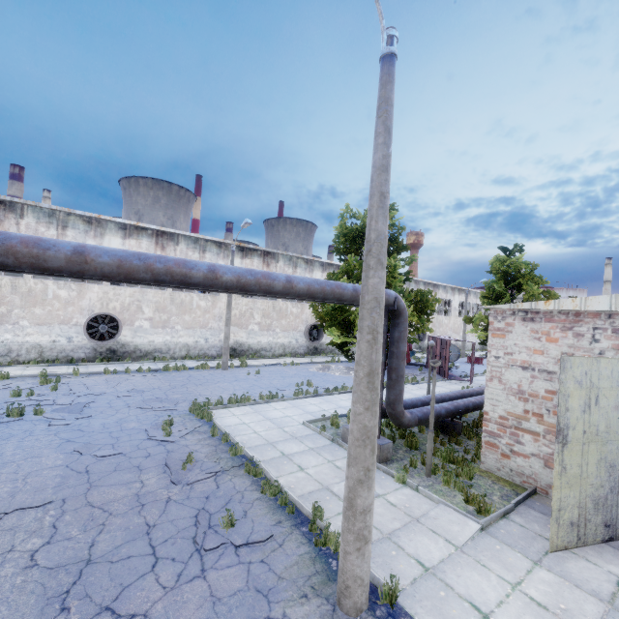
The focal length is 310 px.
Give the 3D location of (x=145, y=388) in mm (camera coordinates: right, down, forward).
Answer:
(-8463, 4069, 15977)

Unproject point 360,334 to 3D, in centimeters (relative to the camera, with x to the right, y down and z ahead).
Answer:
(78, 38, 478)

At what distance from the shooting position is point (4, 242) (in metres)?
4.59

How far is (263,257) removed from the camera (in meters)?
28.5

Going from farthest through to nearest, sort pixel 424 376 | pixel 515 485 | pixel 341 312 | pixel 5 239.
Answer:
pixel 424 376 > pixel 341 312 > pixel 515 485 > pixel 5 239

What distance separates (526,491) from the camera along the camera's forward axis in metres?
8.18

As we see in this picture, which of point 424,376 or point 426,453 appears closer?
point 426,453

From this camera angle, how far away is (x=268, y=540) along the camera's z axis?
237 inches

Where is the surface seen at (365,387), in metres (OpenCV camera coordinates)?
(0.84, 1.18, 4.67)

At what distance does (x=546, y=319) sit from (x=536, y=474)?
167 inches

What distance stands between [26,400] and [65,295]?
32.0 feet

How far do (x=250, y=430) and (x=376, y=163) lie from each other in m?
9.90

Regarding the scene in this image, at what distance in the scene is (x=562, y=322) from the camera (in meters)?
8.23

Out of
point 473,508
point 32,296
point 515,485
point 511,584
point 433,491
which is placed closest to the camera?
point 511,584

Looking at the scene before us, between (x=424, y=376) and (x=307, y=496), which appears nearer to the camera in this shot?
(x=307, y=496)

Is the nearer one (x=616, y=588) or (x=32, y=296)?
(x=616, y=588)

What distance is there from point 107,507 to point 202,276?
539 cm

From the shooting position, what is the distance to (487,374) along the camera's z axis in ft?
31.7

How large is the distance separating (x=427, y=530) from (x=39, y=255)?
8902 mm

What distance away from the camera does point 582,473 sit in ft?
20.5

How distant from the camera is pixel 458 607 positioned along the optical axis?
4863 mm

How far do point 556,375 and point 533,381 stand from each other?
584 mm

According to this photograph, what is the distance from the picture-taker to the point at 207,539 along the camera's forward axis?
5.87 meters
